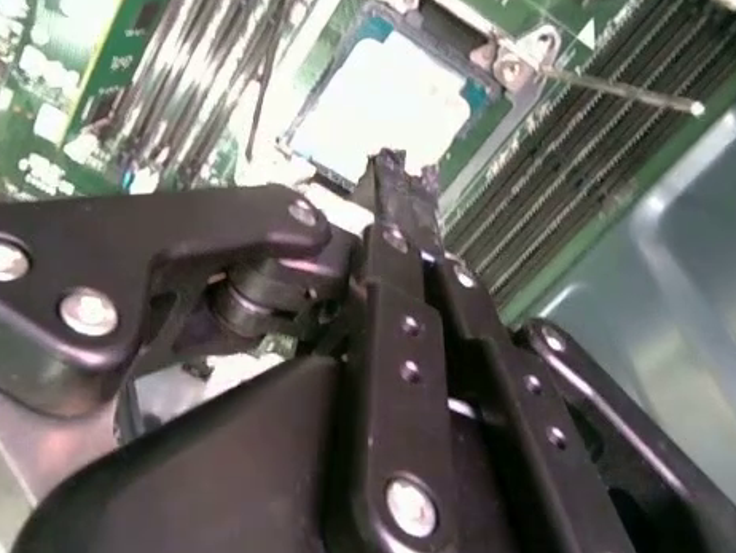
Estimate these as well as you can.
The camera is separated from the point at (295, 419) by 8 centimeters.
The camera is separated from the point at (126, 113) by 21 centimeters.
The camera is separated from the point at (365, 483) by 6 centimeters.
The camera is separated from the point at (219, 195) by 10 centimeters.
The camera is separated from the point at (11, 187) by 23 centimeters.
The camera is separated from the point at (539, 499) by 8 centimeters.
